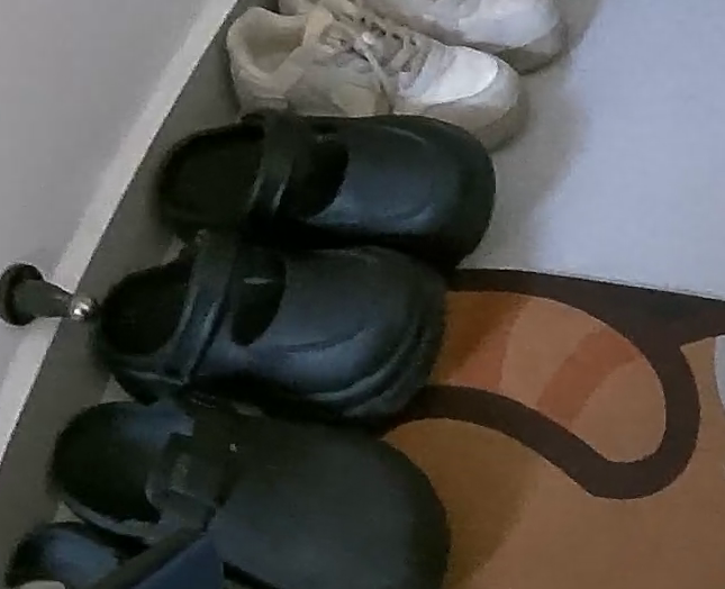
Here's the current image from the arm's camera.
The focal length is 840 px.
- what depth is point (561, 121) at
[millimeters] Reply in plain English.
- The depth at point (561, 121) is 676 mm.
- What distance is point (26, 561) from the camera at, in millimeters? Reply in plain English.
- The distance between the lens and point (26, 561) is 540 mm.
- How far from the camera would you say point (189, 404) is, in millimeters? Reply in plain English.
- The depth of point (189, 404) is 568 mm.
